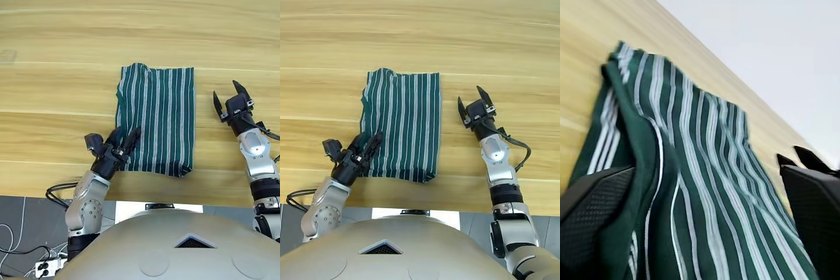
Q: Depth to the spot at <720, 265>, please. (Unit: cm)
A: around 12.4 centimeters
Q: I want the one farther from the camera, the spot at <573, 106> or the spot at <638, 196>.
A: the spot at <573, 106>
Q: The spot at <824, 26> and the spot at <748, 230>: which is further from the camera?
A: the spot at <824, 26>
